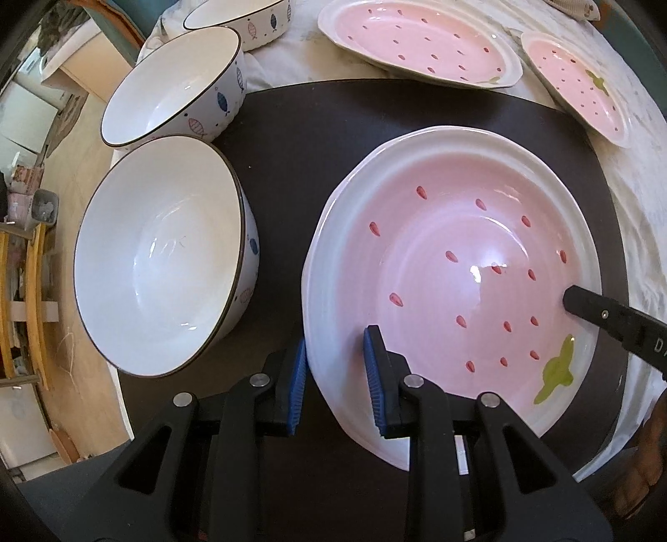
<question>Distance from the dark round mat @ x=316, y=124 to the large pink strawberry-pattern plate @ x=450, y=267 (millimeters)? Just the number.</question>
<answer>144</answer>
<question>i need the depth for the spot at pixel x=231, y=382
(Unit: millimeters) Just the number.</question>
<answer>153</answer>
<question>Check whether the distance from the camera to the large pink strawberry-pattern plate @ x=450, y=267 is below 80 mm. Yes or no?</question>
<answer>no</answer>
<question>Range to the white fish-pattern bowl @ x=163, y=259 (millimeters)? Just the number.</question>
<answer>146</answer>
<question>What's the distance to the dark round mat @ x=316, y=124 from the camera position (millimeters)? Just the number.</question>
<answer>177</answer>
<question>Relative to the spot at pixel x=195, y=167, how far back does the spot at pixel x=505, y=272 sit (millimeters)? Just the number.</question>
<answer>23</answer>
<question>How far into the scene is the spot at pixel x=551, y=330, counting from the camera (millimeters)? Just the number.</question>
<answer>141</answer>
